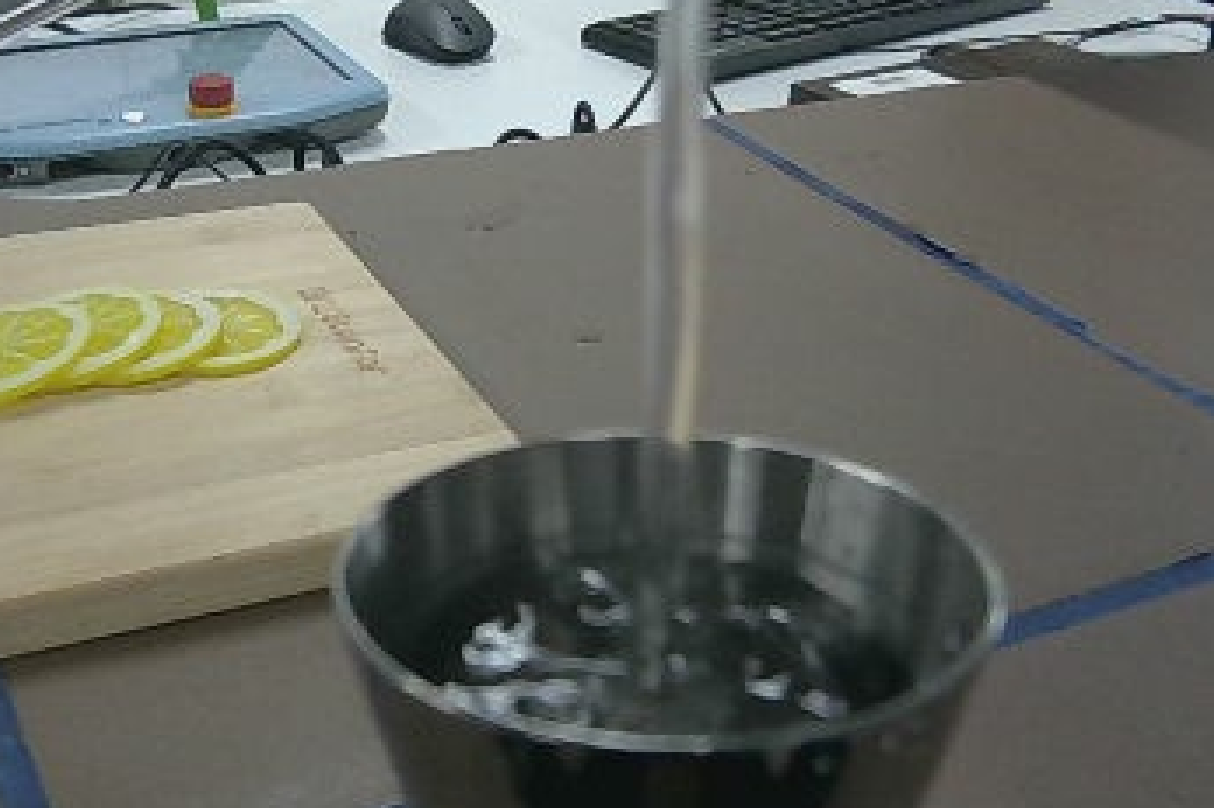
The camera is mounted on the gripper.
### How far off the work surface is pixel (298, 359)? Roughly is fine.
2cm

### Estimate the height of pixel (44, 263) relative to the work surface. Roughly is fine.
2cm

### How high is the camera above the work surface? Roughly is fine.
25cm

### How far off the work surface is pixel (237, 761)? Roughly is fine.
0cm

